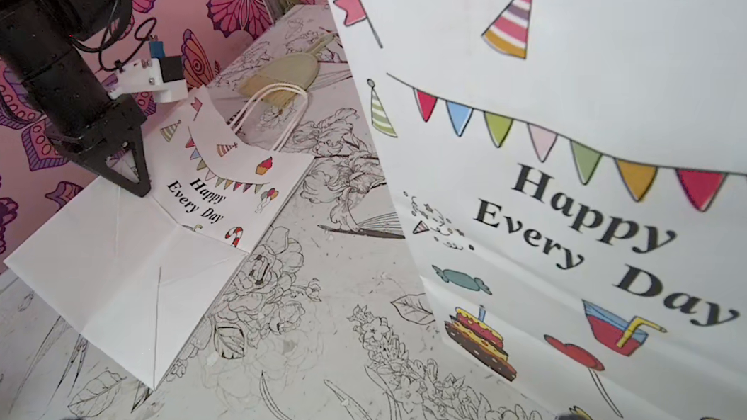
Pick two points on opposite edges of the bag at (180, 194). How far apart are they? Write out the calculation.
Actual span ≈ 38.2 cm
Endpoints: (75, 329), (266, 86)
Span in the image = √((266 - 75)² + (329 - 86)²) = 309 px
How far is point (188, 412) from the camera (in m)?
0.39
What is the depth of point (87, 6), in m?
0.44
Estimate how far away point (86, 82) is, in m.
0.44
